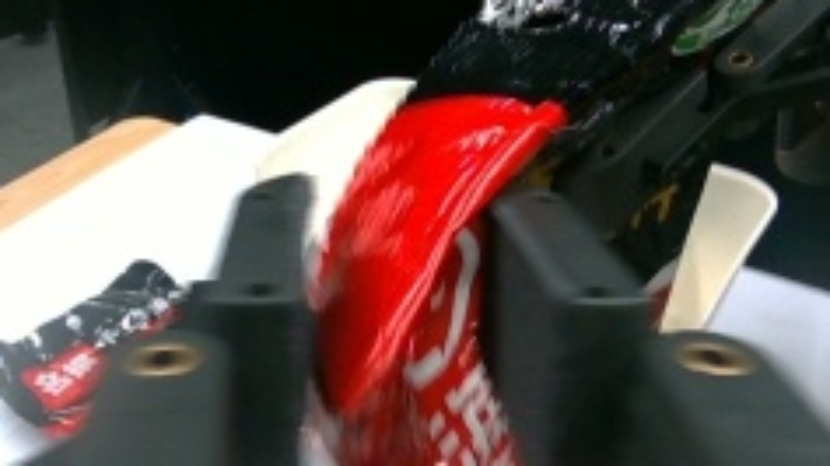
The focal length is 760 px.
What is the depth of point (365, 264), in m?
0.103
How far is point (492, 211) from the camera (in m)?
0.103
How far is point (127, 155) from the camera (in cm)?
60.8
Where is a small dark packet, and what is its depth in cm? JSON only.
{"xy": [54, 362], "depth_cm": 38.4}
